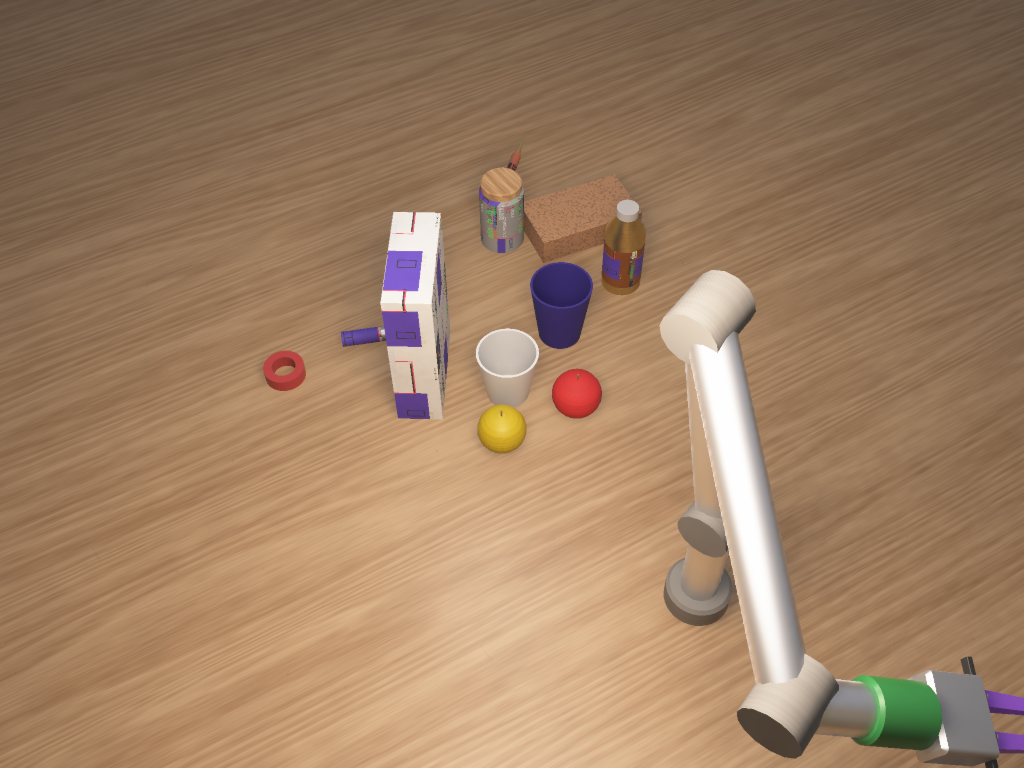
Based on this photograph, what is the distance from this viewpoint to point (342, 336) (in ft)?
5.04

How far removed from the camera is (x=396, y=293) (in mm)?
1304

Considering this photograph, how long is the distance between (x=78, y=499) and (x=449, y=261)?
0.61m

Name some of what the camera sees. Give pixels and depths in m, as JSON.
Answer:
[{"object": "cup", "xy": [507, 361], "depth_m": 1.499}, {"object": "battery", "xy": [363, 336], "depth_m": 1.540}]

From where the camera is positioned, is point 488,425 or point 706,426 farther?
point 488,425

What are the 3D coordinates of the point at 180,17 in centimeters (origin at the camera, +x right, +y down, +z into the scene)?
(-59.7, -66.1, 202.5)

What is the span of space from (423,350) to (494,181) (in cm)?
33.8

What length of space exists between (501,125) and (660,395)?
59.4 centimetres

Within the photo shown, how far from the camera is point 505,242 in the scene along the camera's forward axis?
1.64m

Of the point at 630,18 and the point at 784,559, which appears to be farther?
the point at 630,18

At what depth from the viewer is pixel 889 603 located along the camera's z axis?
1310mm

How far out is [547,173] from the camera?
1765 millimetres

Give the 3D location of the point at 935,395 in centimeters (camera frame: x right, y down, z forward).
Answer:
(56.3, 1.5, 149.4)

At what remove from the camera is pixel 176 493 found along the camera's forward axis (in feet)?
4.63

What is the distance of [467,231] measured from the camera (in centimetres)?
168.8

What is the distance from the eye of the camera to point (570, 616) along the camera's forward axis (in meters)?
1.30

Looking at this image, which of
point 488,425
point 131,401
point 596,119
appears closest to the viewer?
point 488,425

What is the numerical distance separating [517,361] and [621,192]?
13.75 inches
